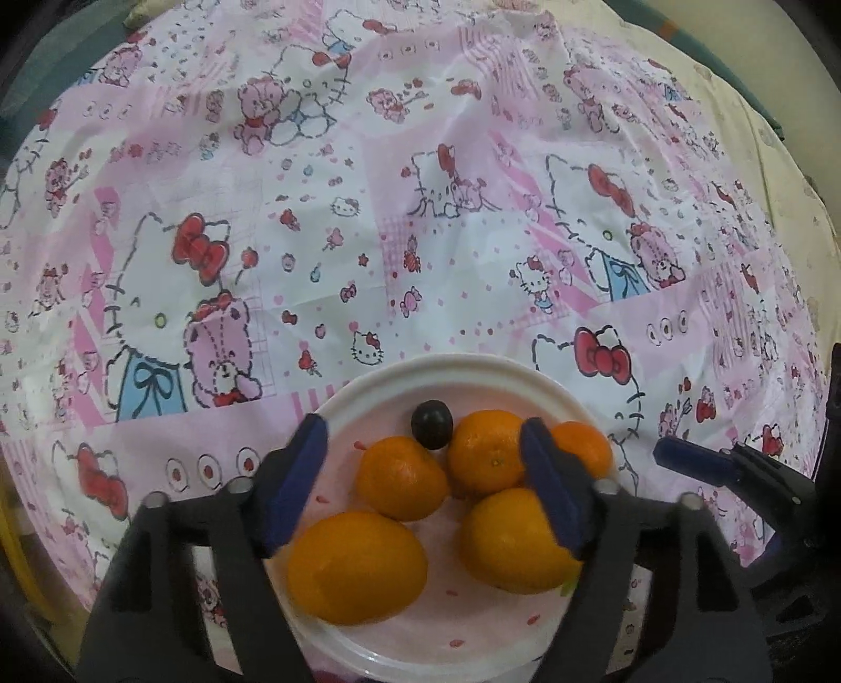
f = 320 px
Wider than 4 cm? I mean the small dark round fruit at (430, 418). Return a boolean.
false
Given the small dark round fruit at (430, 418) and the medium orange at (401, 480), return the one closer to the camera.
medium orange
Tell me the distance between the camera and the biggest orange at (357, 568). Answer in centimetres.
9.8
